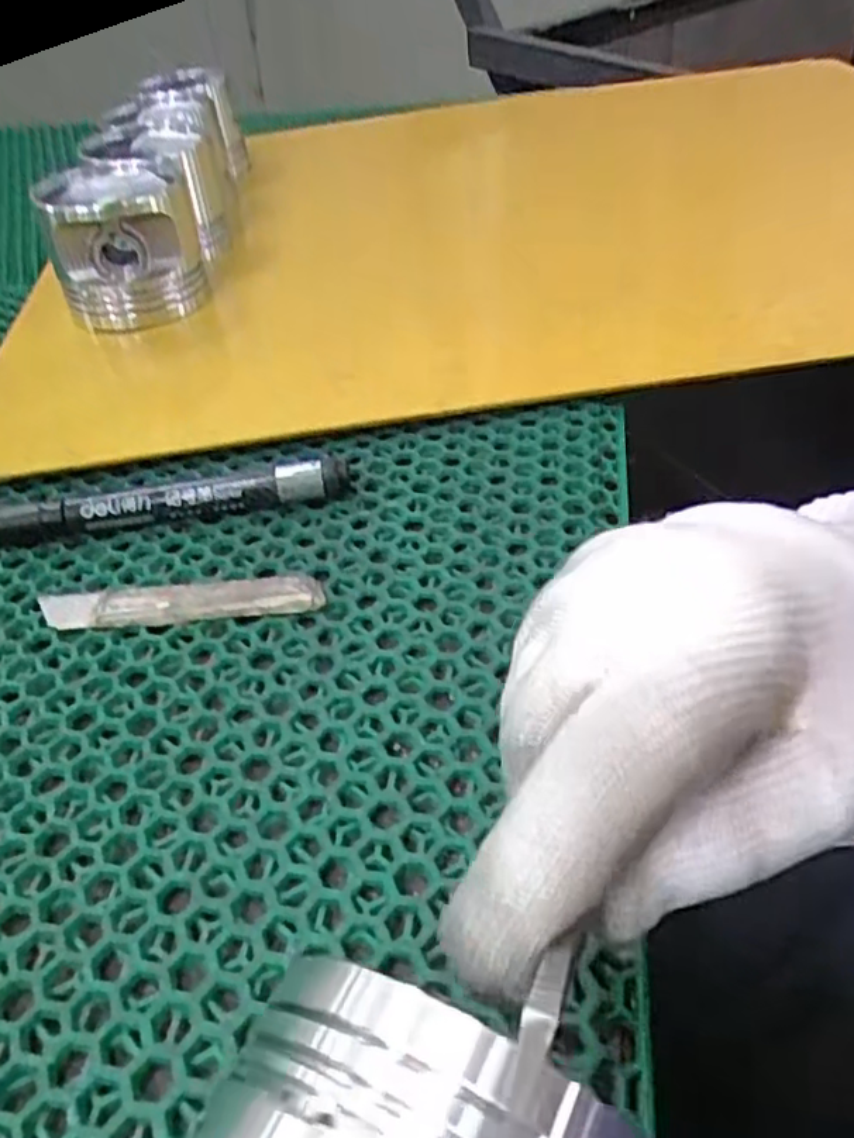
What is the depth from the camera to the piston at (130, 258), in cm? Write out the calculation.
Opposite edges: (86, 163), (139, 331)
Actual size parallel to the image plane ~ 10.0 cm
Size in pixels = sqrt((139 - 86)**2 + (331 - 163)**2) = 176 px
Focal length ~ 810 px
Distance from the camera = focal length * actual size / size in pixels = 810 * 10.0 / 176 = 46.0 cm
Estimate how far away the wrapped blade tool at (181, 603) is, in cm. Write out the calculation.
Opposite edges: (44, 617), (324, 592)
Actual size parallel to the image plane ~ 10.2 cm
Size in pixels = sqrt((324 - 44)**2 + (617 - 592)**2) = 281 px
Distance from the camera = focal length * actual size / size in pixels = 810 * 10.2 / 281 = 29.4 cm
